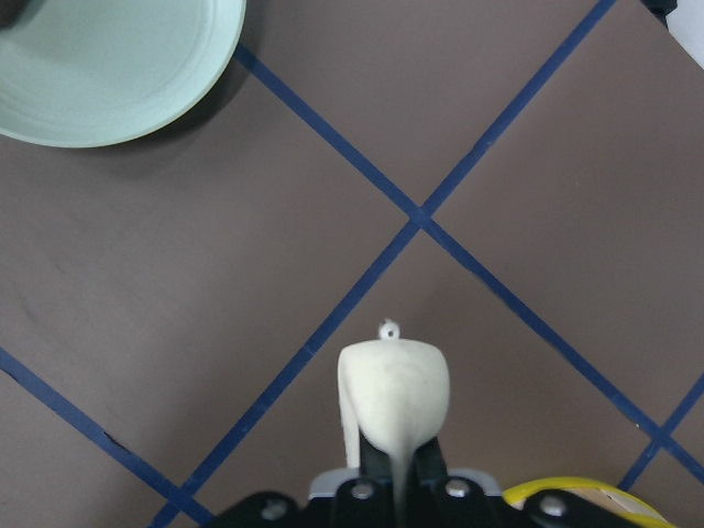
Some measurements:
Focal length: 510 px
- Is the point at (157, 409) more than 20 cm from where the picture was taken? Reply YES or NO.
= YES
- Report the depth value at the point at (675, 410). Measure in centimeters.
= 38
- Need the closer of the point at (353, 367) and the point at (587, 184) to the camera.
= point at (353, 367)
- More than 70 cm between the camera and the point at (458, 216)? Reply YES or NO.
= NO
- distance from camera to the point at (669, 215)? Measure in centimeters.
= 38
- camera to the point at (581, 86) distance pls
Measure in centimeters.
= 37
